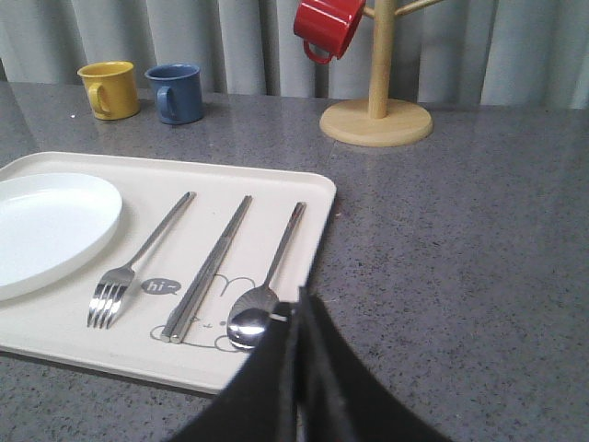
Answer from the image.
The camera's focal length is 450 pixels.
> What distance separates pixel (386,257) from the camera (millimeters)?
377 millimeters.
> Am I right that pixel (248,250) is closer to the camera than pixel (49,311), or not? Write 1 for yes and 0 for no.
0
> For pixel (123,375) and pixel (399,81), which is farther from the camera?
Pixel (399,81).
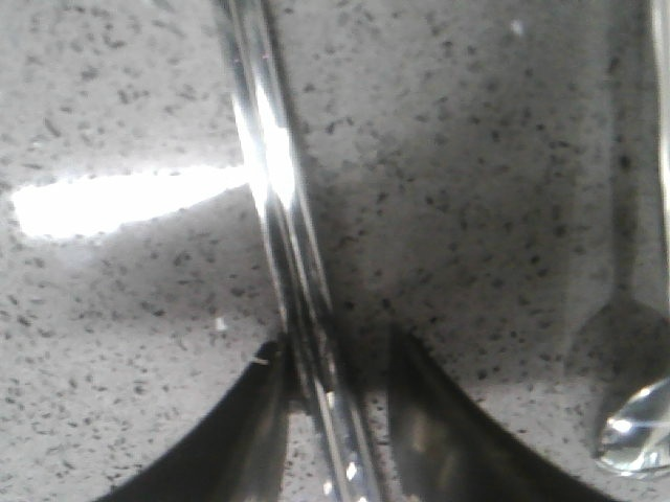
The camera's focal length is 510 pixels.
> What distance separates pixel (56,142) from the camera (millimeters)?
105 millimeters.
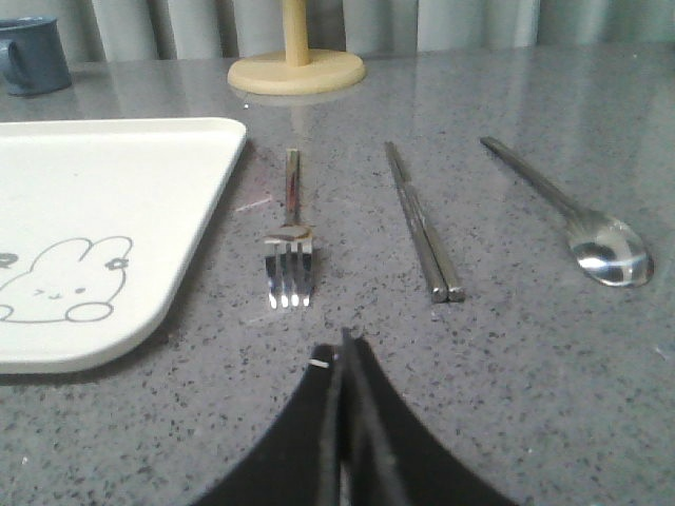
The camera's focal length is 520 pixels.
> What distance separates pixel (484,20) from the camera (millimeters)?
648 millimeters.
